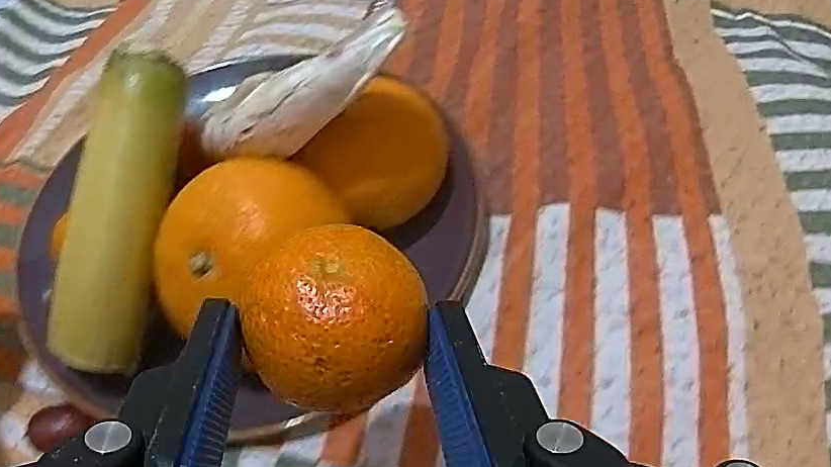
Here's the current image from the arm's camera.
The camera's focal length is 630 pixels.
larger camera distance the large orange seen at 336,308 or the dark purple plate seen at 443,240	the dark purple plate
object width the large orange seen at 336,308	3.3 cm
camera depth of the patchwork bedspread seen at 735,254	17.1 cm
